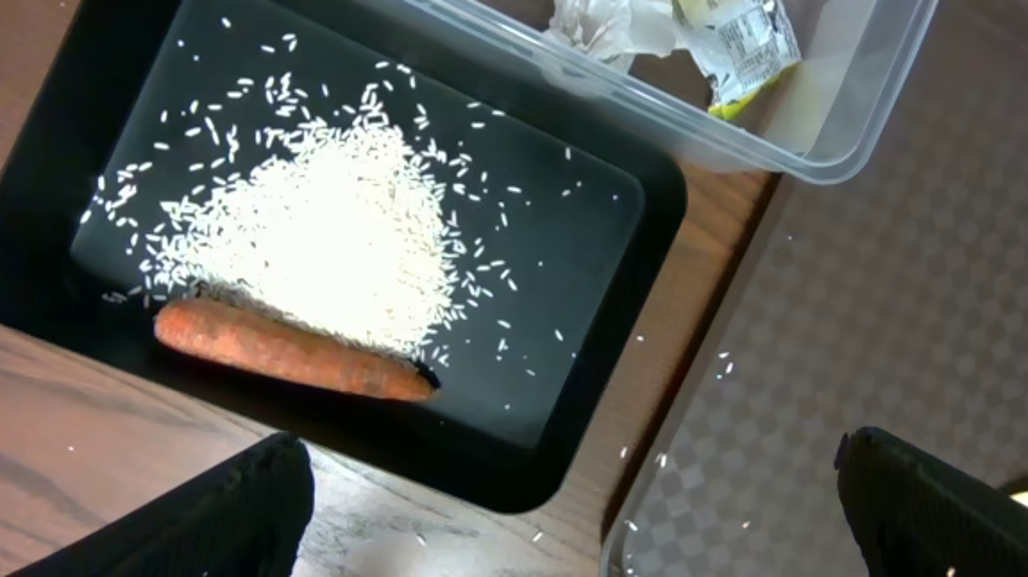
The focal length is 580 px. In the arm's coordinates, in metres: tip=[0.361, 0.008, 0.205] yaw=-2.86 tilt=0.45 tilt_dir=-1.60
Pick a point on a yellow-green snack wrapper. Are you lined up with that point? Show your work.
Yellow-green snack wrapper: pixel (721, 15)
Going straight down, the gripper lands at: (507, 309)
Gap right in the picture ≈ 0.101 m
Gap up in the picture ≈ 0.148 m
Picture right, in the arm's axes = (cos(yaw), sin(yaw)) = (cos(-2.86), sin(-2.86)) = (-0.961, -0.278)
Picture up, in the arm's axes = (-sin(yaw), cos(yaw)) = (0.278, -0.961)
Move = gap right × picture right + gap up × picture up = 0.101 × (-0.961, -0.278) + 0.148 × (0.278, -0.961) = (-0.056, -0.170) m
New position = tip + move = (0.361, 0.008) + (-0.056, -0.170) = (0.305, -0.162) m
Length of the move = √((-0.056)² + (-0.170)²) = 0.179 m
Lined up (within 0.02 m)? 0.179 ≥ 0.02, so no
